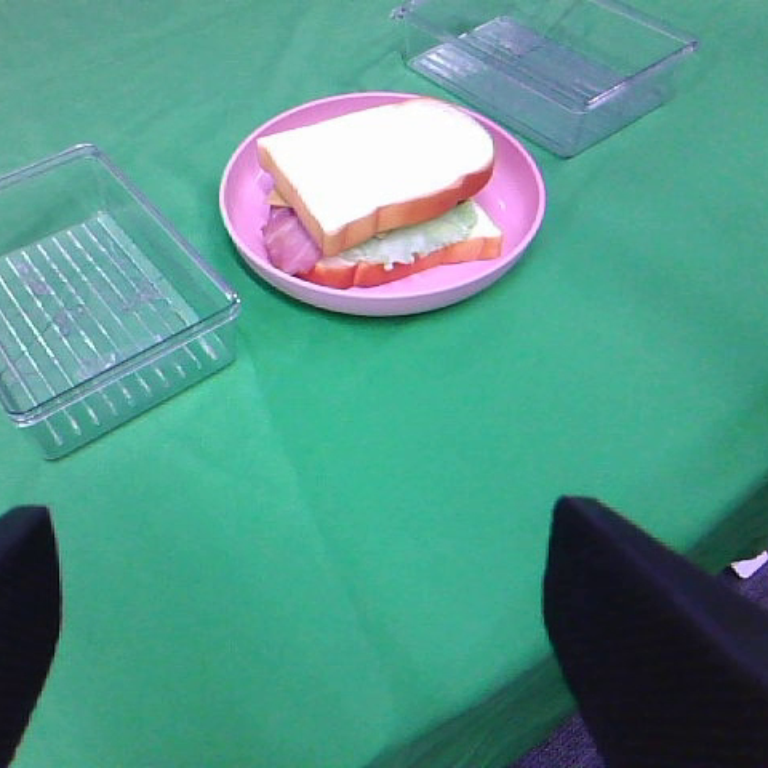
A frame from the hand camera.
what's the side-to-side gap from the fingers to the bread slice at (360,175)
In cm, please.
right by 4.3
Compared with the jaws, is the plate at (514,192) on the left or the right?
right
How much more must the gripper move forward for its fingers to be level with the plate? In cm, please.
42.1
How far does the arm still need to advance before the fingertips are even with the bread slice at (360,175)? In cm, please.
38.5
